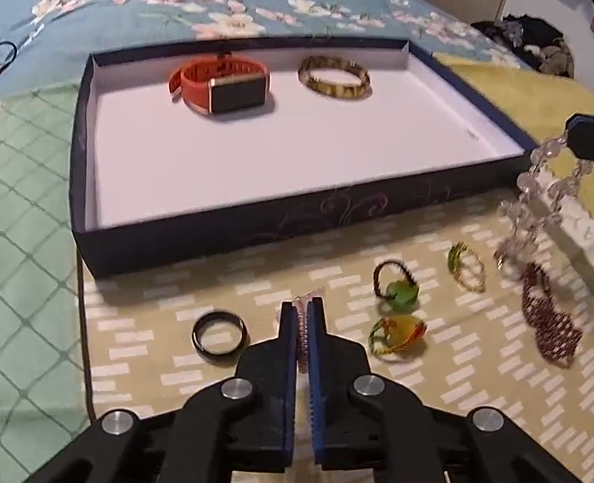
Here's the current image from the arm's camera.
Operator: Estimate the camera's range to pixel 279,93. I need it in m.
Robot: 0.279 meters
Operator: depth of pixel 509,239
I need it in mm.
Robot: 202 millimeters
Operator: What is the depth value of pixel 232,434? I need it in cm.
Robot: 7.2 centimeters
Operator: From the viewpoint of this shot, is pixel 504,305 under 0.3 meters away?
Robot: yes
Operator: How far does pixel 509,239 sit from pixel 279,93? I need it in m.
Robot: 0.195 meters
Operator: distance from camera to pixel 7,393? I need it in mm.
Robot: 113 millimeters
